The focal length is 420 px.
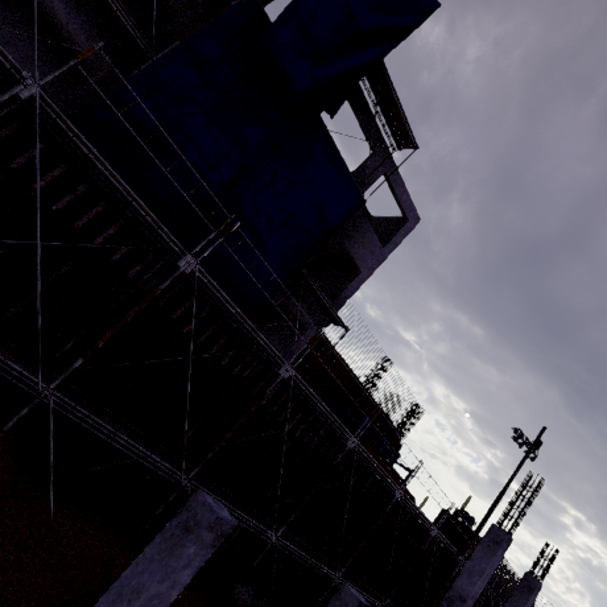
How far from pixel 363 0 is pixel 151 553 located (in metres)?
18.4

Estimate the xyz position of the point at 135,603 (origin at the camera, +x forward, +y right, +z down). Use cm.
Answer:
(601, -240, 433)

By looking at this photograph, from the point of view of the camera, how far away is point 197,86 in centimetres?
1414

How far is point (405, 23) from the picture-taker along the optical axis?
17.5 m

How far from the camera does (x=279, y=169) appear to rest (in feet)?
52.6

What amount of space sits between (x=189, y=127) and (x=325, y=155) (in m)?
5.21

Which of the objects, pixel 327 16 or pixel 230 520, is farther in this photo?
pixel 327 16

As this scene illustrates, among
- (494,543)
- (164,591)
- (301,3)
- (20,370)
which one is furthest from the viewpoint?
(301,3)

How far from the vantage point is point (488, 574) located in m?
12.1

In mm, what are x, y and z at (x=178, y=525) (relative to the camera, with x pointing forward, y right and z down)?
(6552, -1920, 3487)

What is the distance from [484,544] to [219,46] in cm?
1792

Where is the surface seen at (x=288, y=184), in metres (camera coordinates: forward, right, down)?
(16.35, -0.47, -4.39)

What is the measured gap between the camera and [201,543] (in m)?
6.41

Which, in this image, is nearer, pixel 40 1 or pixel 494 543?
pixel 494 543

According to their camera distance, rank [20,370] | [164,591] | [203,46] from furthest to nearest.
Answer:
1. [203,46]
2. [20,370]
3. [164,591]

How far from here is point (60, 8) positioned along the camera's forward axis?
13600 millimetres

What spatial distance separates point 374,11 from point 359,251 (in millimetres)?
9413

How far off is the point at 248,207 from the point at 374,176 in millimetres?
7768

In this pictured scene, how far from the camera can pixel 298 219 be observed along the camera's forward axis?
1683 centimetres

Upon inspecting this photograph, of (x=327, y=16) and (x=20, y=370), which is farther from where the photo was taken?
(x=327, y=16)

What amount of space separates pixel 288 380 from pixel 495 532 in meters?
8.40

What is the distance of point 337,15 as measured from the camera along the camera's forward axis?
52.2 feet

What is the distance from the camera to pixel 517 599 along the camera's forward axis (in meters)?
14.7
